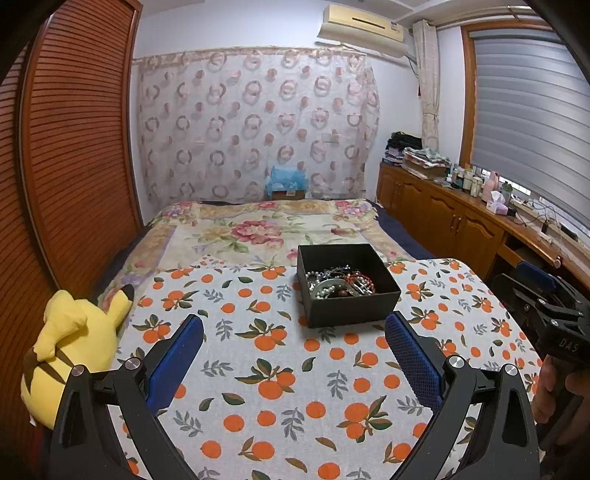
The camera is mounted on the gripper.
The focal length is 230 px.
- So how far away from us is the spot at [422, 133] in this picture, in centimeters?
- Around 179 centimeters.
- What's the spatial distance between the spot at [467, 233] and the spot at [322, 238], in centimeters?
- They're about 100 centimeters apart.
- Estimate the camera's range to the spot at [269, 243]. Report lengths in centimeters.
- Looks like 105 centimeters.
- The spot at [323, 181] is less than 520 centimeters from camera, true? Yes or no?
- Yes
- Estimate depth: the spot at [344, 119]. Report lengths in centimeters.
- About 185 centimeters.
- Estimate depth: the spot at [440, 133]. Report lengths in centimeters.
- That's 165 centimeters.
